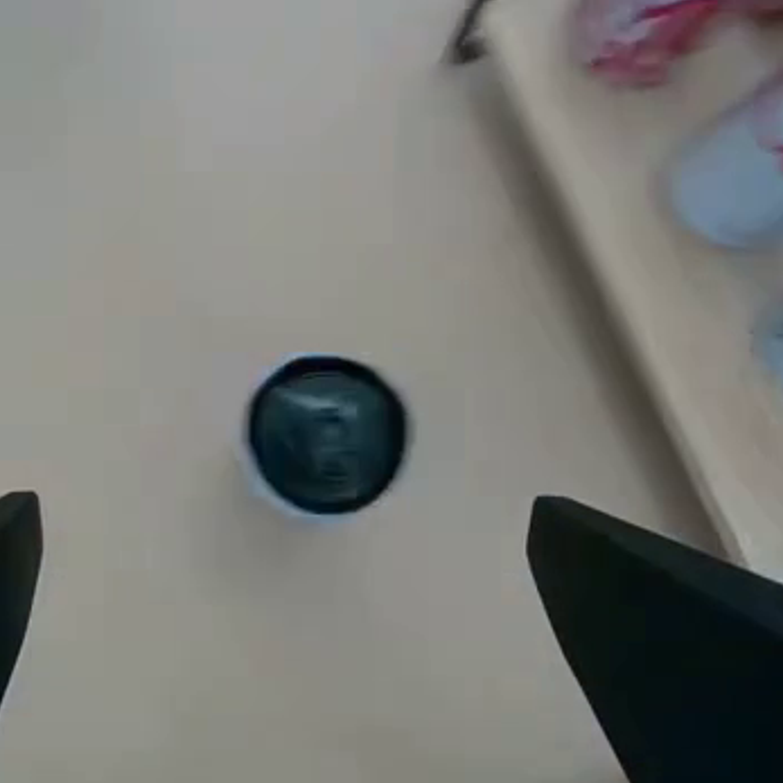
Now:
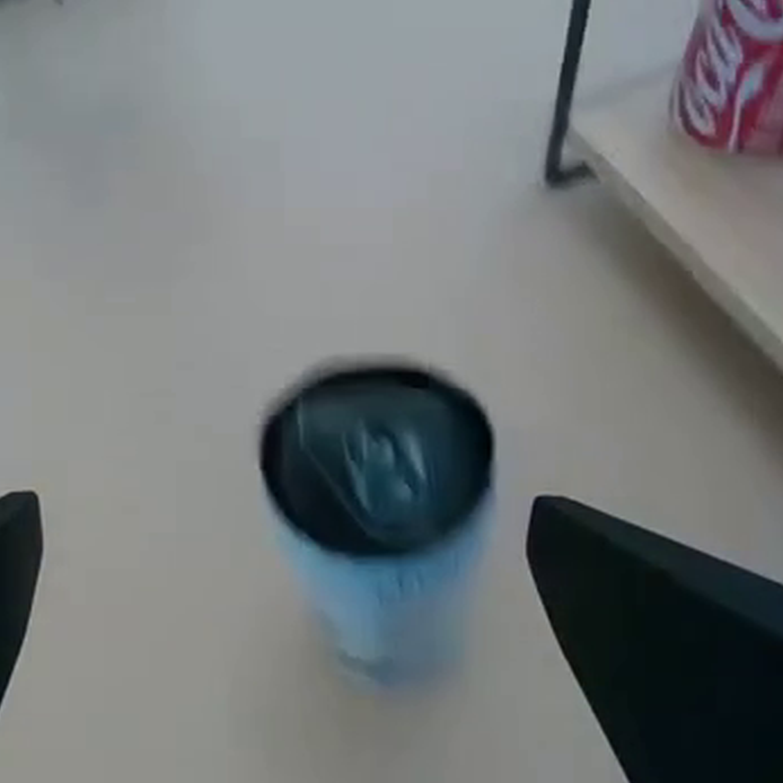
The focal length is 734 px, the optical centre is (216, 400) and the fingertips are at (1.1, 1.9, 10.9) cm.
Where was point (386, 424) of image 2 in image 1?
[338, 414]
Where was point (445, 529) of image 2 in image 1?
[373, 492]
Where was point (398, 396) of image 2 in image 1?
[345, 387]
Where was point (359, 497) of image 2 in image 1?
[318, 467]
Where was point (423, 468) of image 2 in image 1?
[361, 448]
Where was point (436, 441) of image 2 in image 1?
[370, 427]
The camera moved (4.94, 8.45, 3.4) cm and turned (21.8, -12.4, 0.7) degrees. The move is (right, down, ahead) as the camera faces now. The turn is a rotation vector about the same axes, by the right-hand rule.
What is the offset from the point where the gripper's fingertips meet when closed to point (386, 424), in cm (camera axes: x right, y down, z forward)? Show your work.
Same point in image 1: (338, 414)
Lens distortion: small
With the camera's turn undone = (338, 414) rotated by (-21.8, 12.4, -0.7) degrees = (533, 719)
Shift in y = 719 - 424 = 295 px
Pixels from centre = 719 - 400 = 319 px
Depth = (focal length · move down - pixels from centre · move ahead) / shift = (734 · 8.45 - 319 · 3.4) / 295 = (6202.3 - 1084.6) / 295 = 5117.7 / 295 = 17.3 cm
Right of the camera = (x - centre x) · depth / focal length = (386 - 216) · 17.3 / 734 = 4.0 cm
Down from the camera = (y - centre y) · depth / focal length = (424 - 400) · 17.3 / 734 = 0.6 cm
From the fingertips = (right, down, depth) - fingertips = (4.0, 0.6, 17.3) - (1.1, 1.9, 10.9) = (2.9, -1.3, 6.4) cm
Would the fingertips close on that exact spot? no
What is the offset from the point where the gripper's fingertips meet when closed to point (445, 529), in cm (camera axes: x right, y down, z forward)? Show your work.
Same point in image 1: (373, 492)
Lens distortion: small
With the camera's turn undone = (373, 492) rotated by (-21.8, 12.4, -0.7) degrees = (592, 825)
Shift in y = 825 - 529 = 296 px
Pixels from centre = 825 - 400 = 425 px
Depth = (focal length · move down - pixels from centre · move ahead) / shift = (734 · 8.45 - 425 · 3.4) / 296 = (6202.3 - 1445) / 296 = 4757.3 / 296 = 16.1 cm
Right of the camera = (x - centre x) · depth / focal length = (445 - 216) · 16.1 / 734 = 5.0 cm
Down from the camera = (y - centre y) · depth / focal length = (529 - 400) · 16.1 / 734 = 2.8 cm
From the fingertips = (right, down, depth) - fingertips = (5.0, 2.8, 16.1) - (1.1, 1.9, 10.9) = (3.9, 0.9, 5.2) cm
Would the fingertips close on that exact spot? no
